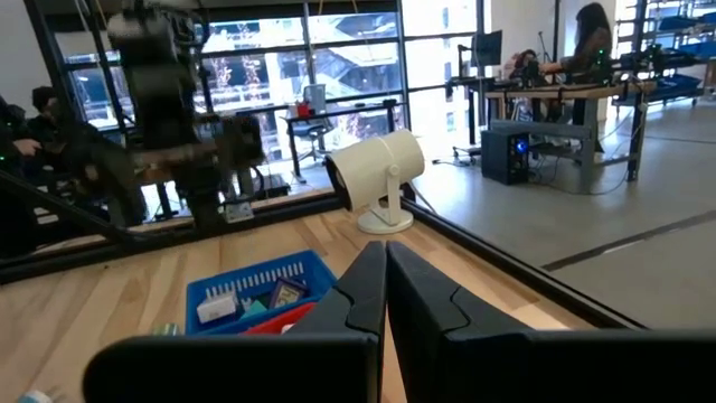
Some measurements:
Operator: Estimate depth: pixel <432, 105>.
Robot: 4.73 m
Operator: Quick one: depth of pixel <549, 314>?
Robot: 0.39 m
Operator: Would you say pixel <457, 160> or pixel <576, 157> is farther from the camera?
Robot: pixel <457, 160>
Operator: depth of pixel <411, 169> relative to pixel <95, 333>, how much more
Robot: 0.18 m
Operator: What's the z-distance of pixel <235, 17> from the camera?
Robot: 3.88 m
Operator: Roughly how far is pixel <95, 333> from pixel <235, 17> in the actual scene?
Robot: 4.14 m
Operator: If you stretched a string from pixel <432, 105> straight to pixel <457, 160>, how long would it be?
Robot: 1.01 m
